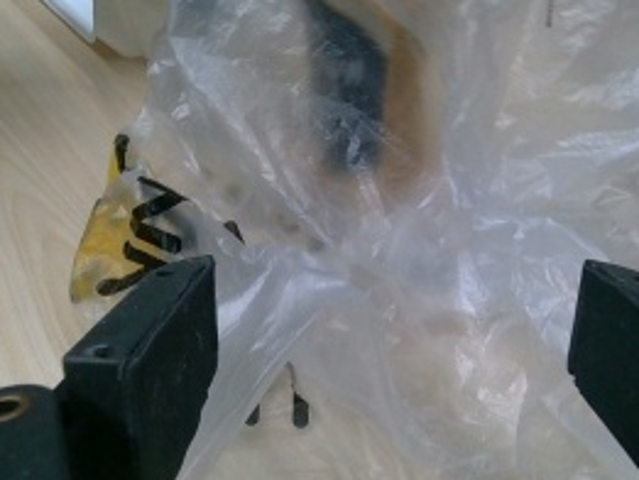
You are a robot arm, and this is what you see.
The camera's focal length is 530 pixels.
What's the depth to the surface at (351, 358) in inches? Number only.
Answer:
8.1
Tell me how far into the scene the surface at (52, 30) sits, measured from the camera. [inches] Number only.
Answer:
16.2
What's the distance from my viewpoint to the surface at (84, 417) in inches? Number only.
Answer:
2.6
